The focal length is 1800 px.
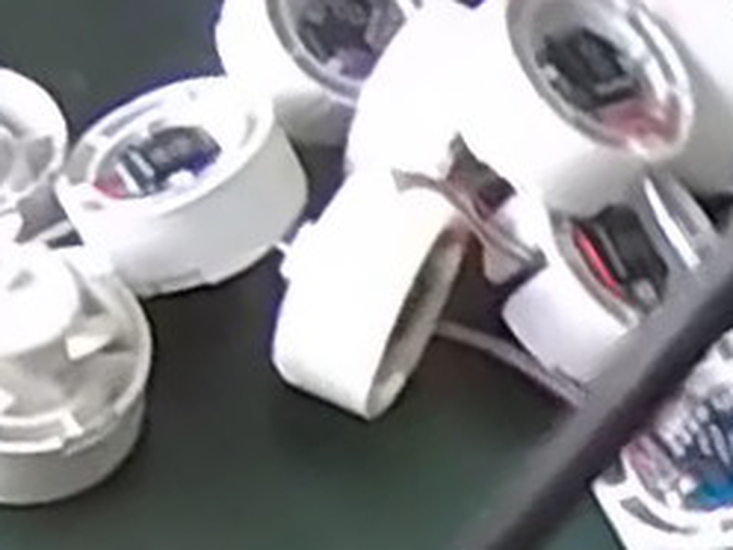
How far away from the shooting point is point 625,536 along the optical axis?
37.6cm

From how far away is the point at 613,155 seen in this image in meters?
0.397

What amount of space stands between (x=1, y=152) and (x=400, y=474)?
0.124m

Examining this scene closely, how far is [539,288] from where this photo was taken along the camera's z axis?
0.406m

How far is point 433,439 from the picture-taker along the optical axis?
42.2 centimetres

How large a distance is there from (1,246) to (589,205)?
13.1cm

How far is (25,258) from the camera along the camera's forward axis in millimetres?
387

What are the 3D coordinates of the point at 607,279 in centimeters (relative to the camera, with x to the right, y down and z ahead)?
(5.4, 0.1, 40.3)

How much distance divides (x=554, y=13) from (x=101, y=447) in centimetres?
14.0

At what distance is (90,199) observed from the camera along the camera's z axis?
41.7 cm

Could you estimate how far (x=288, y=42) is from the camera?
17.63 inches

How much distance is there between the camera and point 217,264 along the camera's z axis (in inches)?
16.22

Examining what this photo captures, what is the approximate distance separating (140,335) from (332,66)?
94 mm

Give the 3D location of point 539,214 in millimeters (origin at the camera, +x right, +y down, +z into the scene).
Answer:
(39, -14, 406)

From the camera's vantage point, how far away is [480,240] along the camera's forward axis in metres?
0.410

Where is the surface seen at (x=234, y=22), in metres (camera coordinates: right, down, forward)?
(-0.033, -0.063, 0.448)
